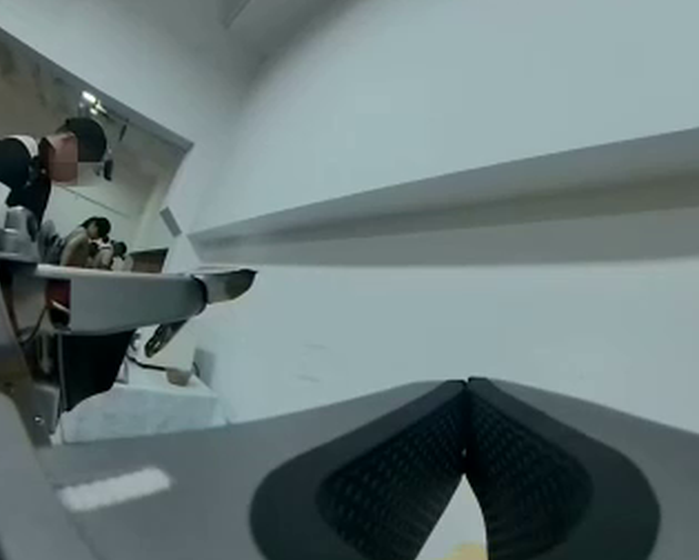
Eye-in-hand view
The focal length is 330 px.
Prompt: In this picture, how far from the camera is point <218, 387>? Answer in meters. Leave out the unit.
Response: 1.64

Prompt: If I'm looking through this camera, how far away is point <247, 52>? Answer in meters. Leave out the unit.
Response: 2.48

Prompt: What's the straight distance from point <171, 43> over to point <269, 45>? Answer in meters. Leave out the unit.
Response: 0.76

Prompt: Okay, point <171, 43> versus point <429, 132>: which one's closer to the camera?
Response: point <429, 132>

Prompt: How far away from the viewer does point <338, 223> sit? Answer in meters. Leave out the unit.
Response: 1.17

